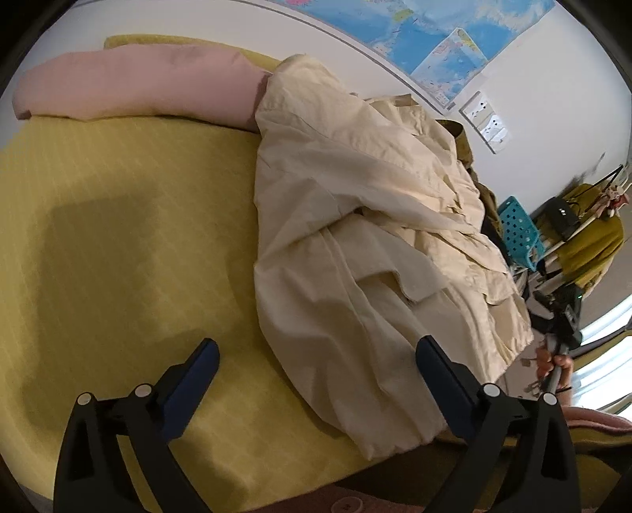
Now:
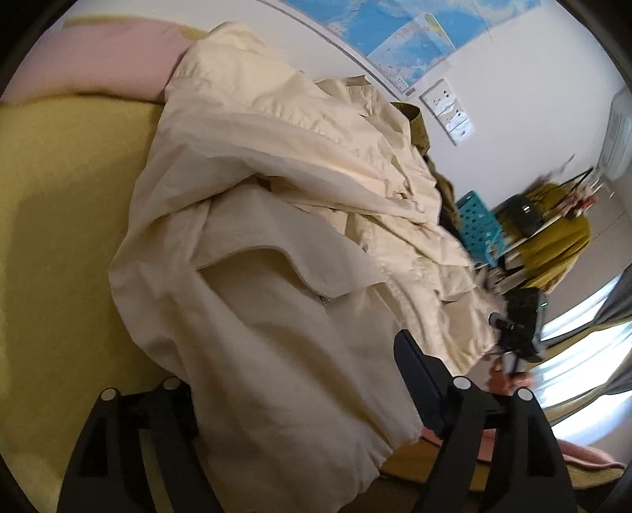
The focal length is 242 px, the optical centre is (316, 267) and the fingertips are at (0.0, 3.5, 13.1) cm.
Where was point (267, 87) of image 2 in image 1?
[343, 120]
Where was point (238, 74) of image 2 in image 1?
[319, 108]
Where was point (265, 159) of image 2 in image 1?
[369, 196]
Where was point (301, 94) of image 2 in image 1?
[370, 125]
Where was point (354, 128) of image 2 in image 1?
[413, 152]
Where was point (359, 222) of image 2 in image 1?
[425, 238]
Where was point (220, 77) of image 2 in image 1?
[305, 112]
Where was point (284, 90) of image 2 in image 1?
[357, 122]
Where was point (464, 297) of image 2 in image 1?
[505, 302]
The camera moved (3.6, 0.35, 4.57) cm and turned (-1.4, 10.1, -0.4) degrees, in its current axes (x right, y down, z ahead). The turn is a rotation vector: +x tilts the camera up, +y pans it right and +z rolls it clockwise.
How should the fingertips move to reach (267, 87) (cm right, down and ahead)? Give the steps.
Same point in image 1: (343, 120)
Lens distortion: too large to triangulate
Depth: about 17.6 cm
Right of the camera: about -4.6 cm
Down from the camera: about -16.8 cm
From the fingertips = (right, down, depth) - fingertips = (-4.6, -16.8, 17.6) - (0.0, 3.5, 13.1) = (-4.6, -20.3, 4.5) cm
Between the fingers? no
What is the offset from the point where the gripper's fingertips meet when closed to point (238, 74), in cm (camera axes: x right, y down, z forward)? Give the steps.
Same point in image 1: (319, 108)
Lens distortion: too large to triangulate
Depth: about 15.1 cm
Right of the camera: about -6.7 cm
Down from the camera: about -16.7 cm
From the fingertips = (right, down, depth) - fingertips = (-6.7, -16.7, 15.1) - (0.0, 3.5, 13.1) = (-6.7, -20.2, 2.0) cm
Between the fingers? no
